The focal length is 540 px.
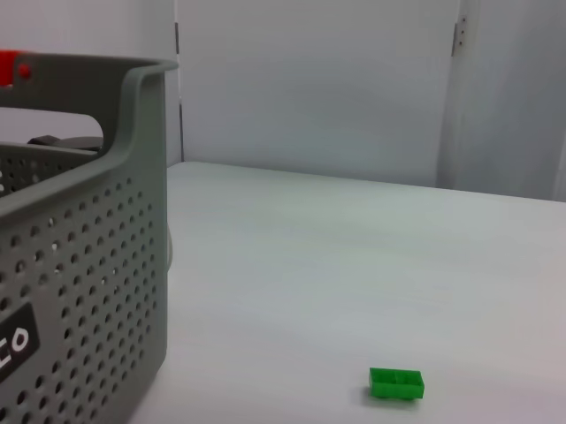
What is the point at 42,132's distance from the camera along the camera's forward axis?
55.6cm

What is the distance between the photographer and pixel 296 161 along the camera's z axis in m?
0.806

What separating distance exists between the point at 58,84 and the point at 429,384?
30.3 cm

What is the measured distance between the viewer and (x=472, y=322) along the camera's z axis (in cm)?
41.5

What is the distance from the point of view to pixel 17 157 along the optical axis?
0.374m

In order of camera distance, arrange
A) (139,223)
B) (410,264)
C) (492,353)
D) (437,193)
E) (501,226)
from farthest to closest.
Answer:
(437,193)
(501,226)
(410,264)
(492,353)
(139,223)

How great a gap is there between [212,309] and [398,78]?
0.458 metres

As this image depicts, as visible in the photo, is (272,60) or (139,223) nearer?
(139,223)

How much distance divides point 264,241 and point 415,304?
0.175m

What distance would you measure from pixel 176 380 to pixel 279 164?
0.512m

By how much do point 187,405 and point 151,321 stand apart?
0.054m

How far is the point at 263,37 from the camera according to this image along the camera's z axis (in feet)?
2.479

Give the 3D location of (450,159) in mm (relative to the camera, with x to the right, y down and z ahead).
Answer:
(241, -78, 755)

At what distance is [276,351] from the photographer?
14.65 inches

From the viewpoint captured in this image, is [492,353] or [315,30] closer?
[492,353]

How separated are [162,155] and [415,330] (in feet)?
0.746

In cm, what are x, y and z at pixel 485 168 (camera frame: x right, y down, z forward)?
(28.8, -6.5, 74.9)

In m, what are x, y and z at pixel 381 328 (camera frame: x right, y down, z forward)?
(0.078, 0.085, 0.404)

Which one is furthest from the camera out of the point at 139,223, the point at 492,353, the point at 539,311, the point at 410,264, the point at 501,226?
the point at 501,226

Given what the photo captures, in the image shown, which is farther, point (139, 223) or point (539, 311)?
point (539, 311)

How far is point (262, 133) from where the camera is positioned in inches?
31.66

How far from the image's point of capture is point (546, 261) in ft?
1.713

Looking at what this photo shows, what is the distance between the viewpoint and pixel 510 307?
0.437 metres
